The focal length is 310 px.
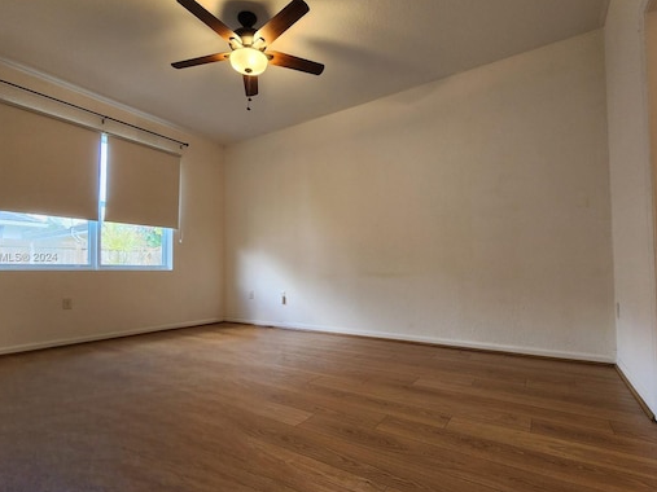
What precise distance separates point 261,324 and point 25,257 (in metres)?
2.60

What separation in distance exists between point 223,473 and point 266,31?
2436 millimetres

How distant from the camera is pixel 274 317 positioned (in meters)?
4.08

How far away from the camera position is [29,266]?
2.70 m

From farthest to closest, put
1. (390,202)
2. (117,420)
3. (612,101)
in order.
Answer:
(390,202)
(612,101)
(117,420)

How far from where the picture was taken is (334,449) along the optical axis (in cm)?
124

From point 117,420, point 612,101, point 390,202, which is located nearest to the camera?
point 117,420

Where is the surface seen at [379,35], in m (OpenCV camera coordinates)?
(0.38, -1.67, 2.59)

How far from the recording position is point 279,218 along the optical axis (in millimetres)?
4140

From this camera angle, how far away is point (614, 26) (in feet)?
7.34

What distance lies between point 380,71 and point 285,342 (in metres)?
2.81

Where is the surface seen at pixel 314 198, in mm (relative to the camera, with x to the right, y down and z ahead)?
(-207, -576, 3880)

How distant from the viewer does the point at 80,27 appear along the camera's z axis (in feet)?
7.55

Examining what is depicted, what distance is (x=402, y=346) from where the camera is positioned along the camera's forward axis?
10.1ft

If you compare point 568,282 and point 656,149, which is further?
point 568,282

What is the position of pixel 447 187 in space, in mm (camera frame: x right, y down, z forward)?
(1125, -558, 3124)

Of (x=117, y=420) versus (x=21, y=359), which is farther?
(x=21, y=359)

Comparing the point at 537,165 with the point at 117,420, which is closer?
the point at 117,420

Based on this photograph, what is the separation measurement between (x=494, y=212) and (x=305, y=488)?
8.82ft

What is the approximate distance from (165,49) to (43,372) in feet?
8.91

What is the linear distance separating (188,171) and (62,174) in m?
1.48

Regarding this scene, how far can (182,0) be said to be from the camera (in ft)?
5.79

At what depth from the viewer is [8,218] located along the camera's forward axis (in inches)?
102
